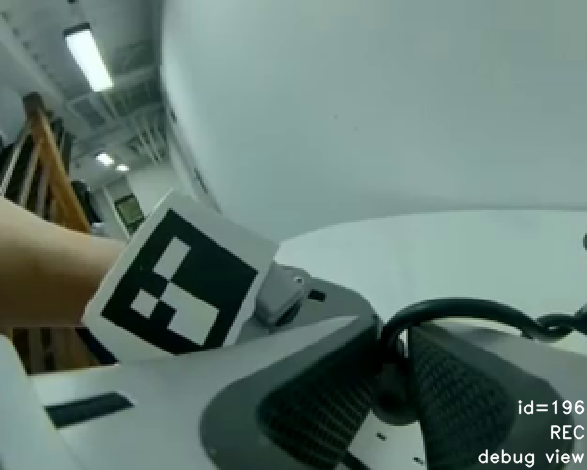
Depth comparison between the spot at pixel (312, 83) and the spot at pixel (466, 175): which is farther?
the spot at pixel (312, 83)
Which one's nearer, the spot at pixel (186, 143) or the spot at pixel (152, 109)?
the spot at pixel (186, 143)
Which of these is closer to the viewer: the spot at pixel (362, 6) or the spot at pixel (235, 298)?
the spot at pixel (235, 298)
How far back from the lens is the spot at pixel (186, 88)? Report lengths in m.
1.822 m
